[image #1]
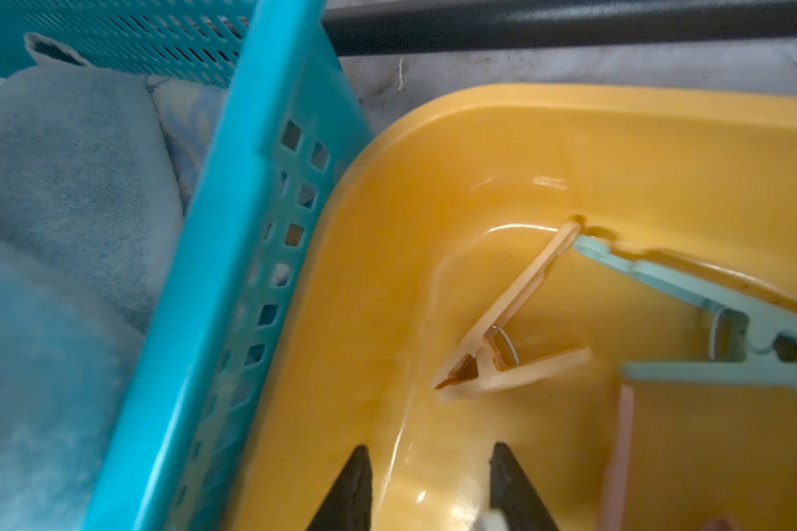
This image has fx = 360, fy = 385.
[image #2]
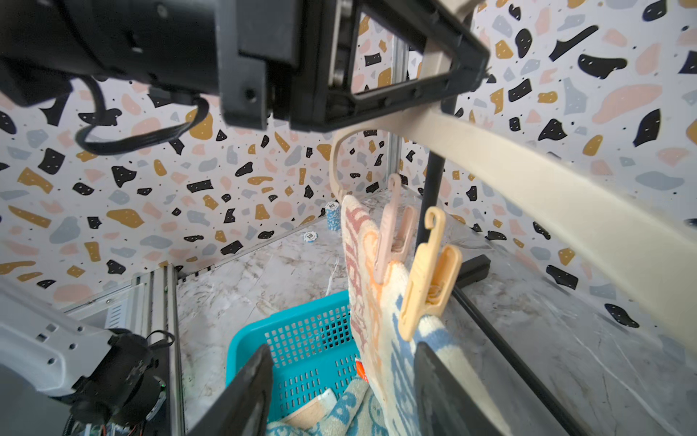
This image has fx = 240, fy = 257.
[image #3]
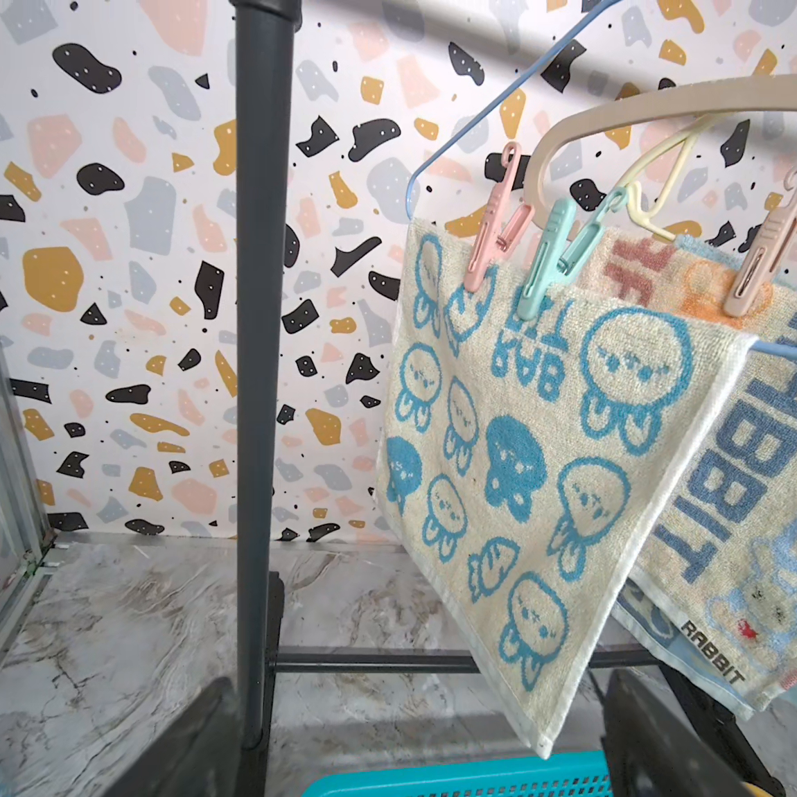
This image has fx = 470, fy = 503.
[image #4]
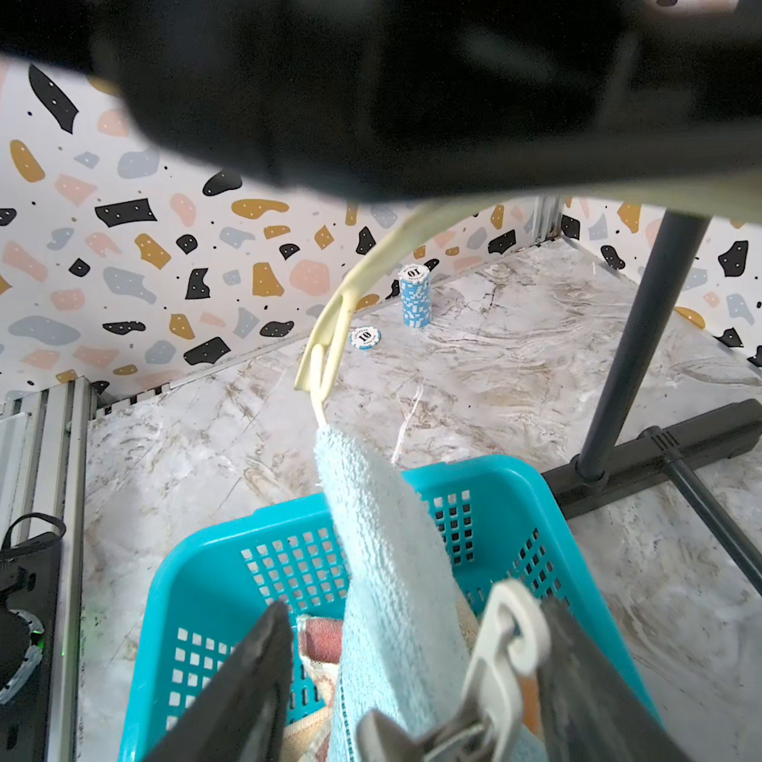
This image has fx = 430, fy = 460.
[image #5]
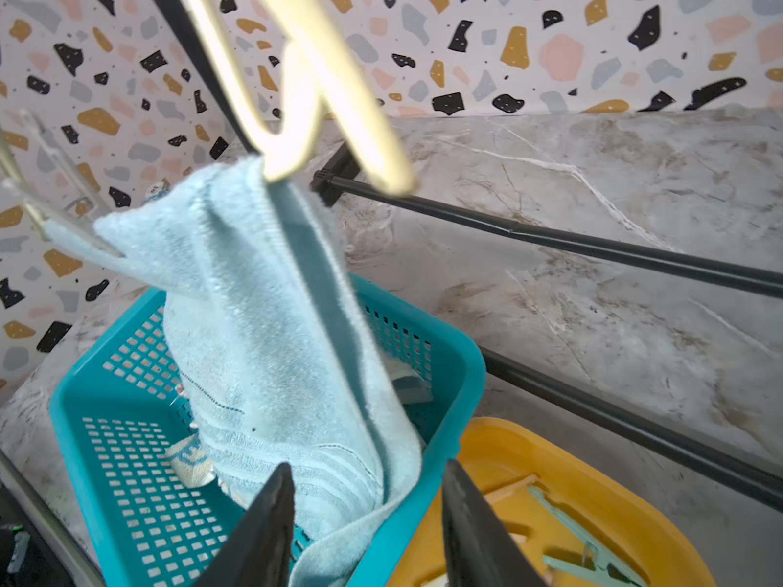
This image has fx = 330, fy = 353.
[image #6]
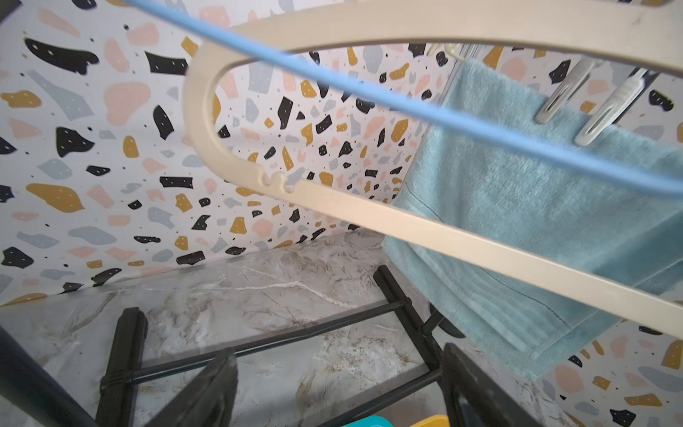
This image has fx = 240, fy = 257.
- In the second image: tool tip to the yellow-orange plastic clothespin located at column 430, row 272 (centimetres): 5.5
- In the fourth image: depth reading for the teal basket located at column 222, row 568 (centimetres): 29.0
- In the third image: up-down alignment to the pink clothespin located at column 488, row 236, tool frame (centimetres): 6.0 up
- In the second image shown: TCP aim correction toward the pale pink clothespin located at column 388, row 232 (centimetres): 2.9 right, 0.7 up
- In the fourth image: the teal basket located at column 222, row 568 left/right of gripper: left
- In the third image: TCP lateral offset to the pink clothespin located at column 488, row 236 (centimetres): 4.4 right
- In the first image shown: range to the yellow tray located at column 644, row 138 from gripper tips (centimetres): 9.1
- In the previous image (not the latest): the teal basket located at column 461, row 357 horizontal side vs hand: right
